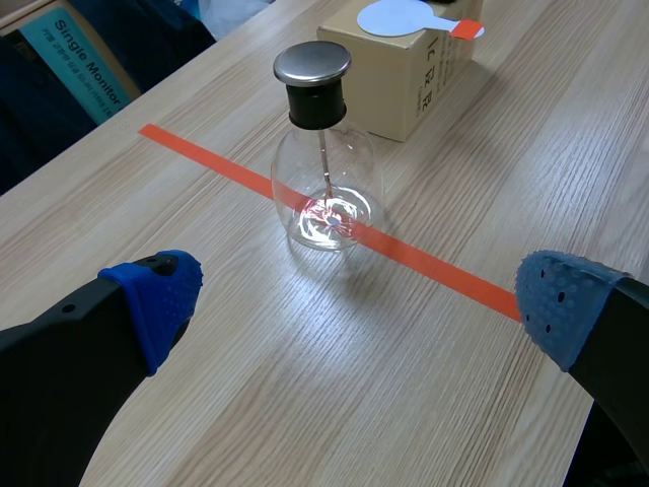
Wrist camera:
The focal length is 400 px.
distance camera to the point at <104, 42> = 527 millimeters
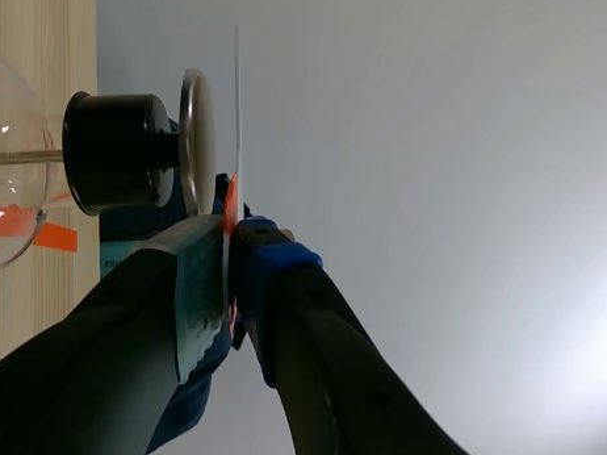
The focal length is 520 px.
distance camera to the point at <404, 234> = 1194 millimeters
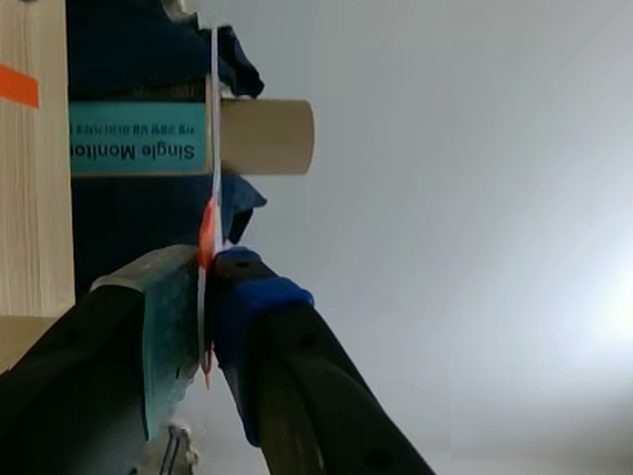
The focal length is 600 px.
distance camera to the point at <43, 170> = 417 millimeters
